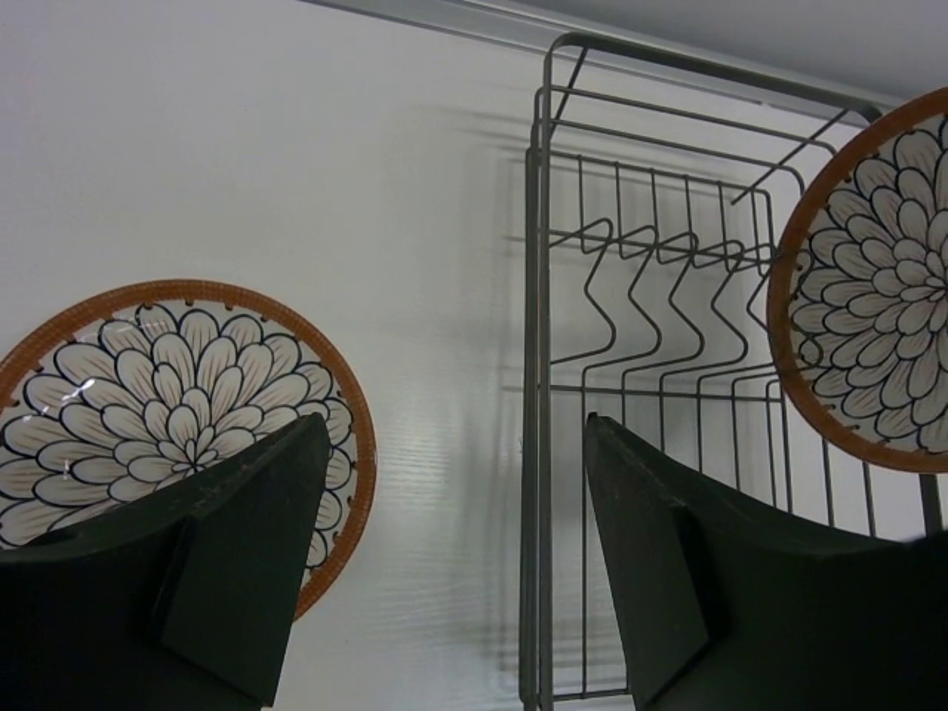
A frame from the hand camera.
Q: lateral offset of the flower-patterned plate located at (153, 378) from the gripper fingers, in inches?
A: Roughly 7.1 inches to the left for the flower-patterned plate located at (153, 378).
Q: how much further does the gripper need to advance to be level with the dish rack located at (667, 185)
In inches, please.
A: Something like 12.6 inches.
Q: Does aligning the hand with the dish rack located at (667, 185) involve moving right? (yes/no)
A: Yes
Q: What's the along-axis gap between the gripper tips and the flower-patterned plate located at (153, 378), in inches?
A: Around 4.9 inches to go.
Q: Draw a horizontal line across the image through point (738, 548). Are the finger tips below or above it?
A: The finger tips appear above point (738, 548) in the image.
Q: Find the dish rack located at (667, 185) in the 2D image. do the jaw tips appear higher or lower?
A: The jaw tips are lower in the 2D image.
